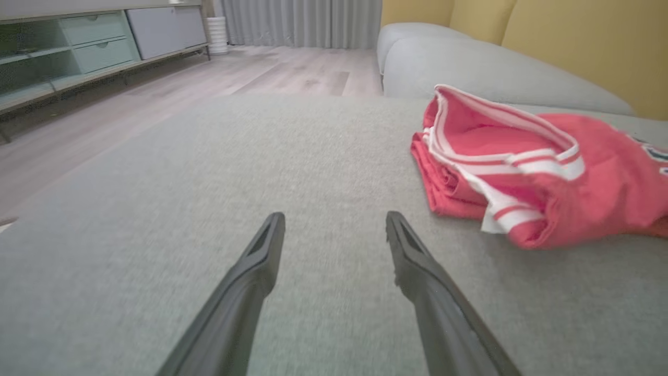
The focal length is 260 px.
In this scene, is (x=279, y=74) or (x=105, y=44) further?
(x=279, y=74)

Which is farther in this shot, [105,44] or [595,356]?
[105,44]

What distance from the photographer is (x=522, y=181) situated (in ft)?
0.480

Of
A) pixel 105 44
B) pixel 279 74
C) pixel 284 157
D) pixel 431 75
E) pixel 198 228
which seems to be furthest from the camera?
pixel 279 74

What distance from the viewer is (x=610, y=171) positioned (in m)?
0.163

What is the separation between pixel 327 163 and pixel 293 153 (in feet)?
0.135

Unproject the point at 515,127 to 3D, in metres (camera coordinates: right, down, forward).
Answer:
(0.163, -0.066, 0.226)

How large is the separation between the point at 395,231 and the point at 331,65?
8.837 ft

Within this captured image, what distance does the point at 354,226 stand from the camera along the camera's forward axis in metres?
0.189

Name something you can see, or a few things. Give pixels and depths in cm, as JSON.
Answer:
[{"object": "jersey", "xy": [532, 161], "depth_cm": 14.3}]

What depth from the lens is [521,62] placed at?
0.792 meters

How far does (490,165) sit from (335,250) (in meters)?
0.118

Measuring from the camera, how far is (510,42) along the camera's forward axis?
1266mm

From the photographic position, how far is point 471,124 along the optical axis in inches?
9.68

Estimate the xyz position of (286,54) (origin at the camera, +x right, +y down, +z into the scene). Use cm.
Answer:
(-55.2, -170.9, 294.3)

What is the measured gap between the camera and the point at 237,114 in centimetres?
36.5

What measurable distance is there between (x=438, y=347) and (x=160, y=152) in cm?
32.2

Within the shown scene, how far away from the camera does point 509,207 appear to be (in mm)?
149
